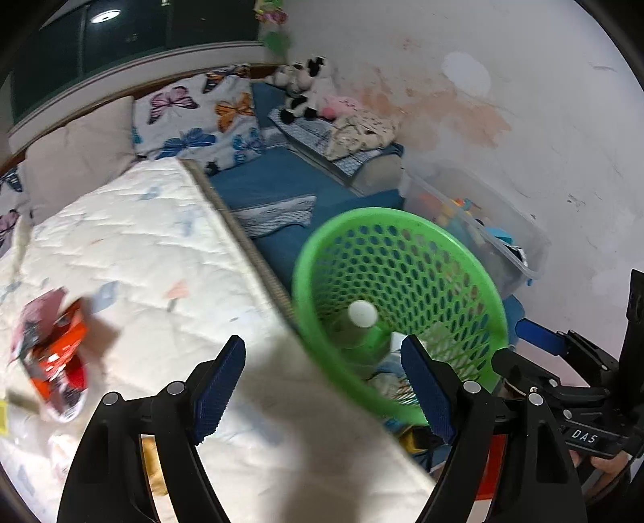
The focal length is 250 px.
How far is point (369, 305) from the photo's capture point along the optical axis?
16.28 inches

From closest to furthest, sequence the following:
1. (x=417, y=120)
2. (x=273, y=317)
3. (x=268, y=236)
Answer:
1. (x=273, y=317)
2. (x=268, y=236)
3. (x=417, y=120)

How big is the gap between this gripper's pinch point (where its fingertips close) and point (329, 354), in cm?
6.3

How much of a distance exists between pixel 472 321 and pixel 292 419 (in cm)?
27.4

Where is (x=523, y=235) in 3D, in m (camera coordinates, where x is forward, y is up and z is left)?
(0.601, 0.125, -0.655)

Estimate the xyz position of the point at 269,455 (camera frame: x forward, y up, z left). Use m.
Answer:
(0.138, -0.128, 0.037)

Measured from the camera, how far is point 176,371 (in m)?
0.16

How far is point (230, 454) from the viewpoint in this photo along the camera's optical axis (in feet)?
0.43

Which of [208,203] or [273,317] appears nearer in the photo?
[273,317]

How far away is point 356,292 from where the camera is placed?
432 millimetres

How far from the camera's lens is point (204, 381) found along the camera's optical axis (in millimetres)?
75

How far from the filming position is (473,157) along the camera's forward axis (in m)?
0.66

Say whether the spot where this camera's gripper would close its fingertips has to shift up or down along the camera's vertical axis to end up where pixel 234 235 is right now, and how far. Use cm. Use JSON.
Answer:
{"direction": "up", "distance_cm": 8.0}

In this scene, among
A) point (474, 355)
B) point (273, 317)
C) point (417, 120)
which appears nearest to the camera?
point (273, 317)

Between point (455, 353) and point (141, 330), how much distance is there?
15.12 inches

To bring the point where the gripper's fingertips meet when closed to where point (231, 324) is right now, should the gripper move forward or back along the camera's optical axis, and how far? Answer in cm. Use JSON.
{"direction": "forward", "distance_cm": 6.8}

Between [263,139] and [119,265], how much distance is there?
1.10 metres

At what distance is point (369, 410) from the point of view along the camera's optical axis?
16.8 centimetres

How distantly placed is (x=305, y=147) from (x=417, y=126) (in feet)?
1.65

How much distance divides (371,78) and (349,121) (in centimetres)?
26.5

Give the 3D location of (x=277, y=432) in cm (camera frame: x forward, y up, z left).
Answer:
(14.9, -11.4, 3.2)

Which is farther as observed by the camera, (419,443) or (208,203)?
(419,443)

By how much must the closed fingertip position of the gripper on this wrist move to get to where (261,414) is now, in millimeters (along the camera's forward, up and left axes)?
(25, -68, 43)

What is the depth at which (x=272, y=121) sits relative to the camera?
107.4cm

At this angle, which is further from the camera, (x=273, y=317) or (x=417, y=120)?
(x=417, y=120)

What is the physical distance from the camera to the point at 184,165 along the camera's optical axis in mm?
377

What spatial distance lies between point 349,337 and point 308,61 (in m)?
1.17
